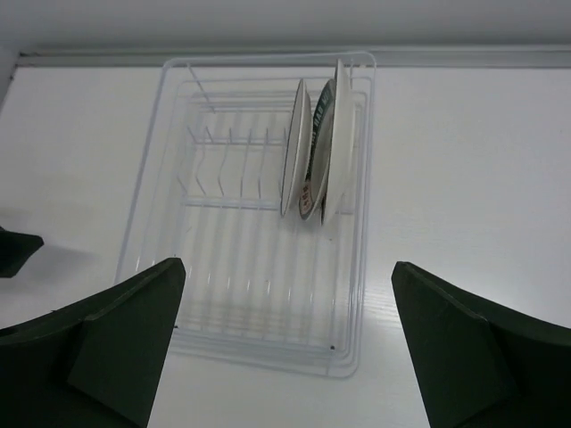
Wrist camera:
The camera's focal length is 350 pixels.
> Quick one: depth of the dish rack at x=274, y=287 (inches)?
approx. 20.0 in
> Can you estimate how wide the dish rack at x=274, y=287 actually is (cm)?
approx. 37.9 cm
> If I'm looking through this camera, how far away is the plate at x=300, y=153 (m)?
approx. 0.423 m
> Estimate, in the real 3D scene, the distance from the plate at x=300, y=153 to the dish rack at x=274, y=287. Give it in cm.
approx. 20.0 cm
